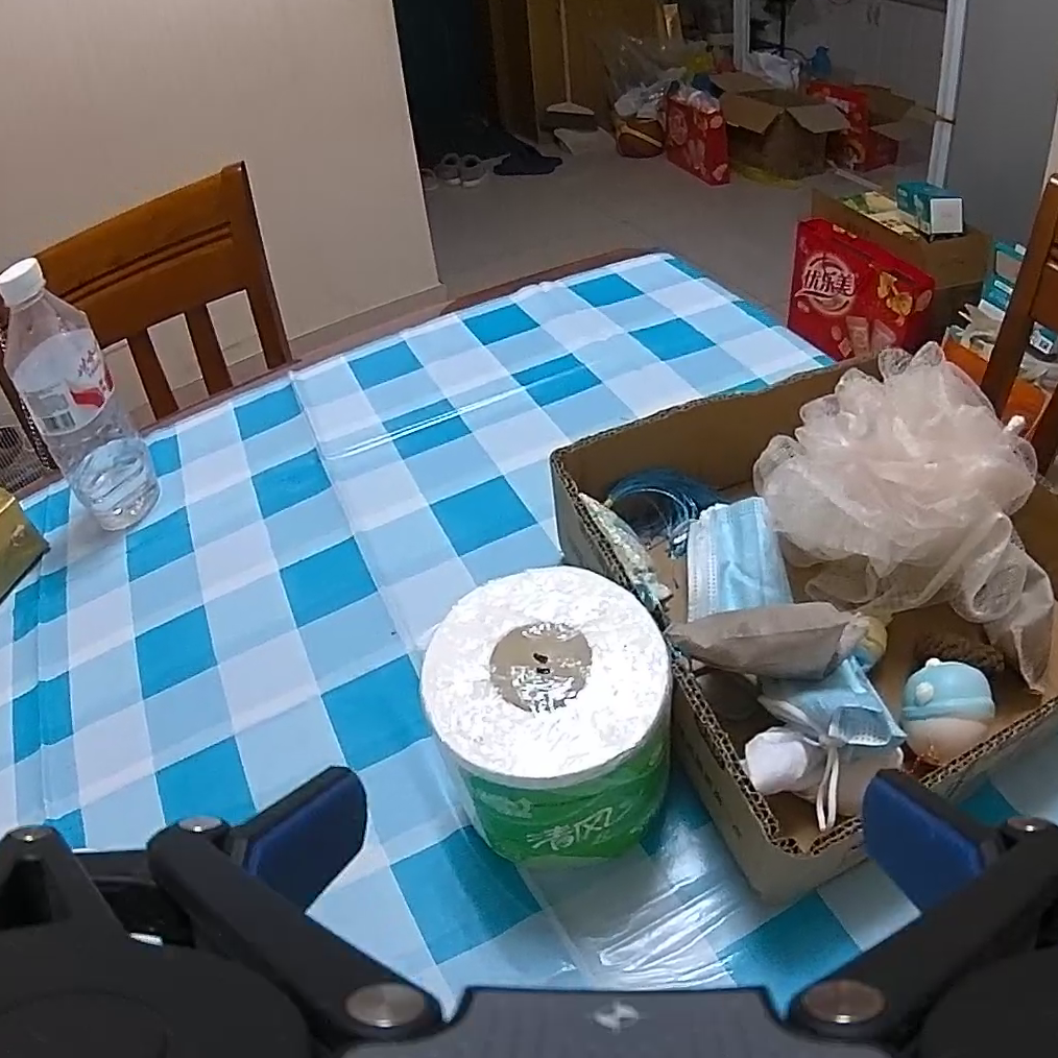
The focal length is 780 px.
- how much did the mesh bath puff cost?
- Can't tell its price from the photo.
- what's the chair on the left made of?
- It looks like wood.
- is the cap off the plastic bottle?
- No, it's on
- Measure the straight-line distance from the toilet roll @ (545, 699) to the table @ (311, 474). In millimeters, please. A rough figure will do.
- 342 mm
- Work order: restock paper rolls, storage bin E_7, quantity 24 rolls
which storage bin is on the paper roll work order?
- Bin E_7
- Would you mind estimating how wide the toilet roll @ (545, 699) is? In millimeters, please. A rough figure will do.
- 90 mm
